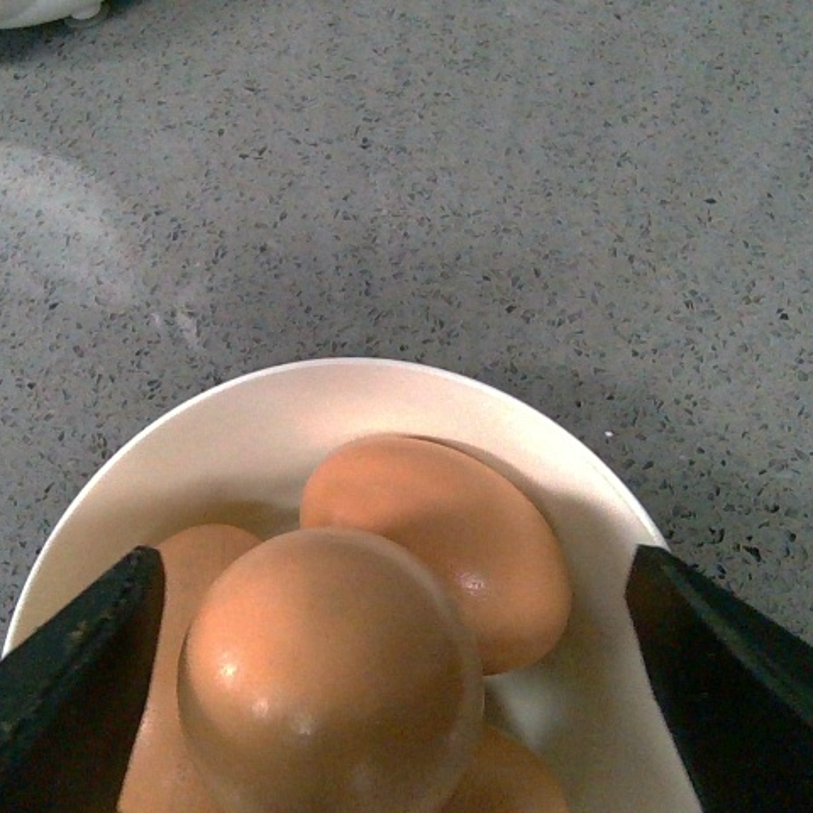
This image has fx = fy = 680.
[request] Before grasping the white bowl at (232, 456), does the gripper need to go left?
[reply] Yep
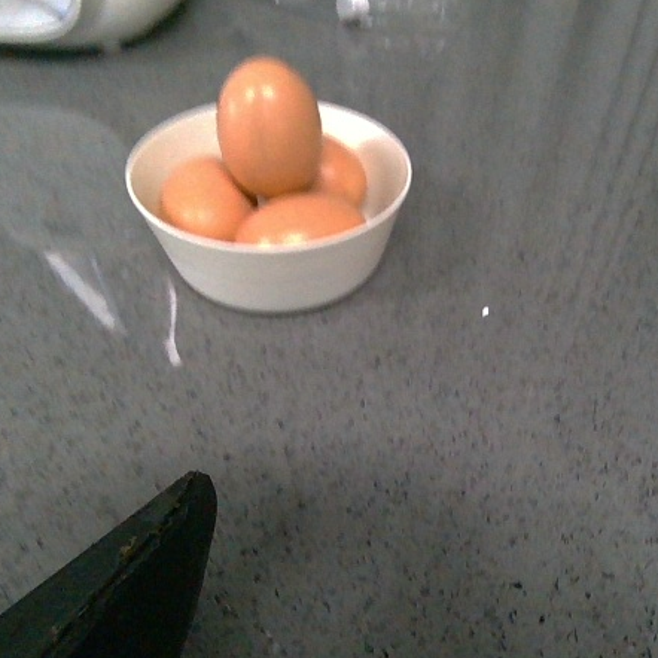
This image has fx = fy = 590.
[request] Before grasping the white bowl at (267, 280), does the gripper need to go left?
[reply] Yep
